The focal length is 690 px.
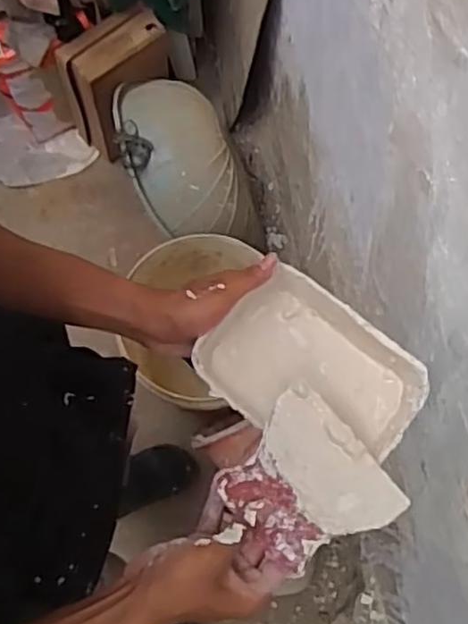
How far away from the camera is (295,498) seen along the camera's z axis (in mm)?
512

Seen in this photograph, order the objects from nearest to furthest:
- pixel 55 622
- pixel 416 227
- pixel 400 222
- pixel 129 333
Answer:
pixel 55 622 → pixel 129 333 → pixel 416 227 → pixel 400 222

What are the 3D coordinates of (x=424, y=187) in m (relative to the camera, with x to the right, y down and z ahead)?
(0.205, -0.134, 0.756)

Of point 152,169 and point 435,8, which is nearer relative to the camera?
point 435,8

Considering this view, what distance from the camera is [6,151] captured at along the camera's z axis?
5.713 ft

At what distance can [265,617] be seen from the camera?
148.3 cm

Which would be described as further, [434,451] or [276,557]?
[434,451]

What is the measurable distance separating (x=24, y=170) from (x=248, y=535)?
1451 millimetres

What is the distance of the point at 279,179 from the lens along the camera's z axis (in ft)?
5.623

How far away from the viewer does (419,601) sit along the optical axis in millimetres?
1078

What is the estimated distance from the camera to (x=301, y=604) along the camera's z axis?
1.480 metres

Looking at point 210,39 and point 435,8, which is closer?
point 435,8

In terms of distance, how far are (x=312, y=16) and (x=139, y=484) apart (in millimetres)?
960

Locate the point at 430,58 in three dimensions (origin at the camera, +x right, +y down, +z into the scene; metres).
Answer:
(0.190, -0.245, 0.687)

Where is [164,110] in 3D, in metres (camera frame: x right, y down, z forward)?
(-0.138, -0.400, 1.397)

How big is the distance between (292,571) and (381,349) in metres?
0.188

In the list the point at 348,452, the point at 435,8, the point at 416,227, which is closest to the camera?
the point at 348,452

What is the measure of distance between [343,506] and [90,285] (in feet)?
0.848

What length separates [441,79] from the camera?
0.674m

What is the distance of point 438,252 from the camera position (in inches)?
29.06

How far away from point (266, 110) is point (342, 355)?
49.12 inches

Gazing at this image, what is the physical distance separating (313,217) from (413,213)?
561mm

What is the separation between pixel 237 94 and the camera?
1718 mm
